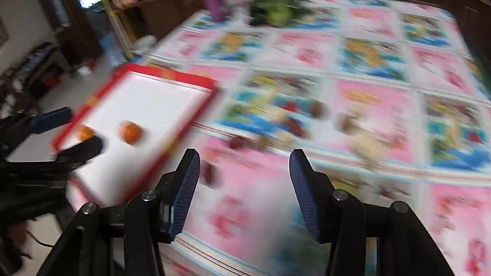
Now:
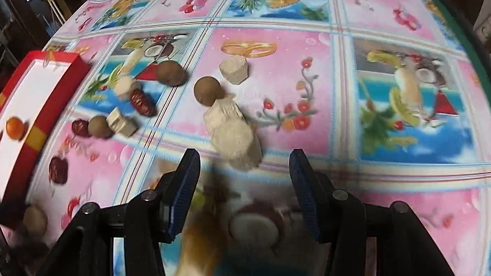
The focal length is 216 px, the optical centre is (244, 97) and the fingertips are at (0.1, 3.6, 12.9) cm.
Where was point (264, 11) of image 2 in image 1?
[366, 69]
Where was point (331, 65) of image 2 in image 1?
[412, 112]
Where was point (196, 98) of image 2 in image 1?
[338, 129]
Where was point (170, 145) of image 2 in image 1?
[330, 158]
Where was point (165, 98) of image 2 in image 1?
[314, 127]
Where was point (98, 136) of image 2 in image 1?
[254, 150]
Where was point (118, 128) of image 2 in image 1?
[278, 145]
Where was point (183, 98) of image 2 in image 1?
[328, 128]
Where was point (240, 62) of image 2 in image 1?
[360, 107]
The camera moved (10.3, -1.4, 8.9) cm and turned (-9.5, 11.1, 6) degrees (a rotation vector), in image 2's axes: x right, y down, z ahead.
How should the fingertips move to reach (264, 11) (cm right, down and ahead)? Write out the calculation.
Same point in image 1: (366, 69)
Lens distortion: too large to triangulate
Depth ≈ 23.2 cm
Right of the camera ≈ 2.3 cm
Down from the camera ≈ -9.9 cm
From the fingertips = (right, down, depth) − fingertips = (2.3, -9.9, 23.2) − (0.1, 3.6, 12.9) = (2.2, -13.5, 10.3) cm
Between the fingers? no
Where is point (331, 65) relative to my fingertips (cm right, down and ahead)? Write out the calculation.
Same point in image 1: (412, 112)
Lens distortion: too large to triangulate
Depth ≈ 16.9 cm
Right of the camera ≈ 7.3 cm
Down from the camera ≈ -2.7 cm
From the fingertips = (right, down, depth) − fingertips = (7.3, -2.7, 16.9) − (0.1, 3.6, 12.9) = (7.2, -6.3, 4.0) cm
Between the fingers? no
